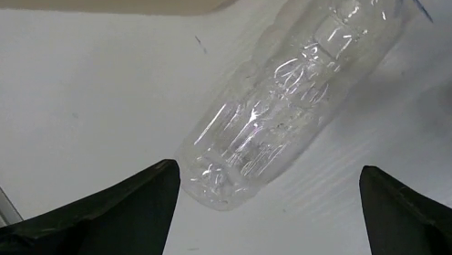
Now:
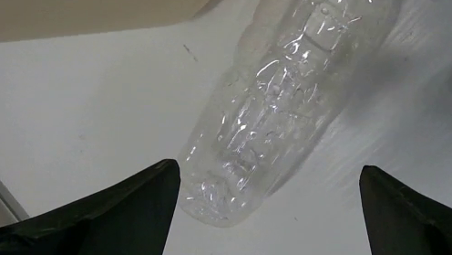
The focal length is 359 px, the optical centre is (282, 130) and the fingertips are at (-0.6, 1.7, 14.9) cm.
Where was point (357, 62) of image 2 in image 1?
[365, 70]
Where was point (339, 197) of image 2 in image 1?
[329, 193]
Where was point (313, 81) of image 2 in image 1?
[325, 81]
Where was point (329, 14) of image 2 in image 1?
[343, 24]
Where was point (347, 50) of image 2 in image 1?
[356, 58]
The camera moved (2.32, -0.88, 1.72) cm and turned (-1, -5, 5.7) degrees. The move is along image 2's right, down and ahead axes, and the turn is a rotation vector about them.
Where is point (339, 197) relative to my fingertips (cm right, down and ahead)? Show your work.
Same point in image 1: (329, 193)
Lens distortion: small
With the camera's turn undone = (329, 193) rotated by (1, 5, -5.7) degrees = (367, 181)
Disparity in x = 367 − 339 = 28 px
Pixels from centre = 367 − 282 = 85 px
Depth = (focal length × move right − pixels from centre × move ahead) / disparity = (359 × 2.32 − 85 × 1.72) / 28 = (832.88 − 146.2) / 28 = 686.68 / 28 = 24.5 cm
Right of the camera = (x − centre x) × depth / focal length = (339 − 282) × 24.5 / 359 = 3.9 cm
Down from the camera = (y − centre y) × depth / focal length = (197 − 130) × 24.5 / 359 = 4.6 cm
Offset = (right, down, depth) − fingertips = (3.9, 4.6, 24.5) − (-0.6, 1.7, 14.9) = (4.5, 2.9, 9.6) cm
Between the fingers? no
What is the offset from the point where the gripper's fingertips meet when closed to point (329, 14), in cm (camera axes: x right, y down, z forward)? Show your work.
Same point in image 1: (343, 24)
Lens distortion: small
With the camera's turn undone = (343, 24) rotated by (1, 5, -5.7) degrees = (365, 8)
Disparity in x = 365 − 329 = 36 px
Pixels from centre = 365 − 282 = 83 px
Depth = (focal length × move right − pixels from centre × move ahead) / disparity = (359 × 2.32 − 83 × 1.72) / 36 = (832.88 − 142.76) / 36 = 690.12 / 36 = 19.2 cm
Right of the camera = (x − centre x) × depth / focal length = (329 − 282) × 19.2 / 359 = 2.5 cm
Down from the camera = (y − centre y) × depth / focal length = (14 − 130) × 19.2 / 359 = -6.2 cm
Offset = (right, down, depth) − fingertips = (2.5, -6.2, 19.2) − (-0.6, 1.7, 14.9) = (3.1, -7.9, 4.3) cm
Between the fingers? no
